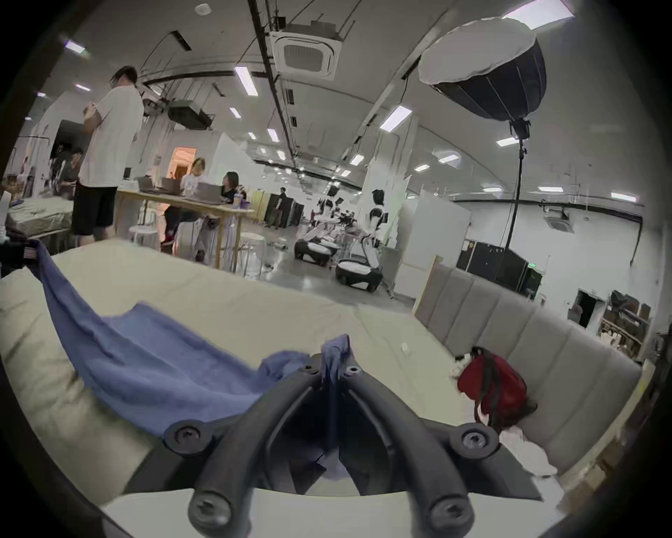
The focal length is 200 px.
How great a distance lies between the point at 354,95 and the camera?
14.700 ft

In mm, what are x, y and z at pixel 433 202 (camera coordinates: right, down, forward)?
(1512, -1035, 2763)

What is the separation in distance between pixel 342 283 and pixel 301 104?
6.581 metres

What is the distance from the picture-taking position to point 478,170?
5.799m

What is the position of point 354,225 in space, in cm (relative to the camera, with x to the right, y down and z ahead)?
(25.2, -61.1, 273.2)

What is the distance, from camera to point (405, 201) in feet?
11.426

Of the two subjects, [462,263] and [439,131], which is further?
[439,131]

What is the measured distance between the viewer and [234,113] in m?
5.293

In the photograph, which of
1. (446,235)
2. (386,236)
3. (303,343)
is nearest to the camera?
(303,343)

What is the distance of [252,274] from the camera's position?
2.268 m

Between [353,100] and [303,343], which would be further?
[353,100]

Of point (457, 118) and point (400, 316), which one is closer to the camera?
point (400, 316)

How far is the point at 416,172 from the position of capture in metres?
6.706

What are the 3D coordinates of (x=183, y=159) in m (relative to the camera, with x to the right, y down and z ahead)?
(-5.453, -3.888, 5.008)

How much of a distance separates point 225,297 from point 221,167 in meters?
7.202

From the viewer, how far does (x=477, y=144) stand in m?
4.461

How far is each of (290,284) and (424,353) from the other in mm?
1927

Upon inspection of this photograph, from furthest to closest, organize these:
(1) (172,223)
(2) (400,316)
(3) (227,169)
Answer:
(3) (227,169), (1) (172,223), (2) (400,316)

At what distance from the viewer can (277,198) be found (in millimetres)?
7283

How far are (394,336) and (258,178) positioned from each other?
8.911m

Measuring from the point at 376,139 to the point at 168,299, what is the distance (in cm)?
717.2

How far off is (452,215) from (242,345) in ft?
10.842

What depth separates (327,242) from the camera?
437.2 centimetres
